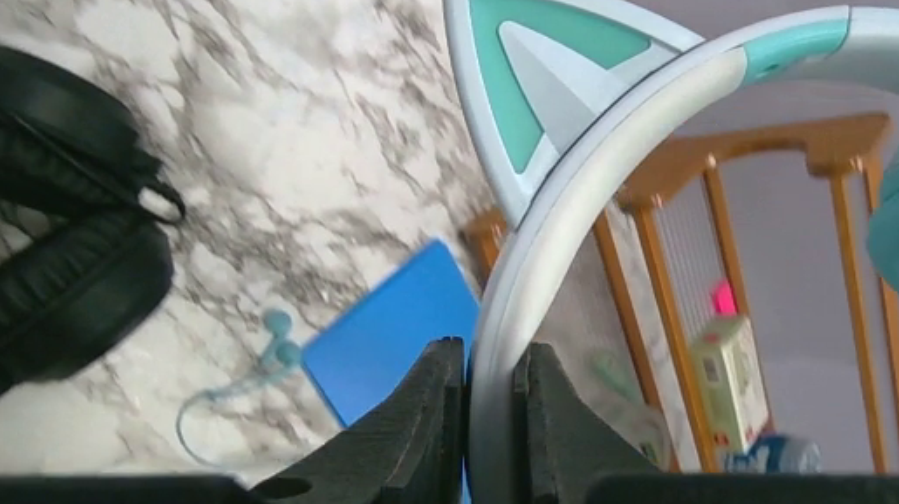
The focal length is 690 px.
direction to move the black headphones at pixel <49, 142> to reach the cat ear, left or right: right
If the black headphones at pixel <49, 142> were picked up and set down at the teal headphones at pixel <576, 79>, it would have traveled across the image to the right.
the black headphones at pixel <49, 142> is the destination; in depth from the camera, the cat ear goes farther
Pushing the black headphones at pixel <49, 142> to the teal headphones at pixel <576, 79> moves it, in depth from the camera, closer
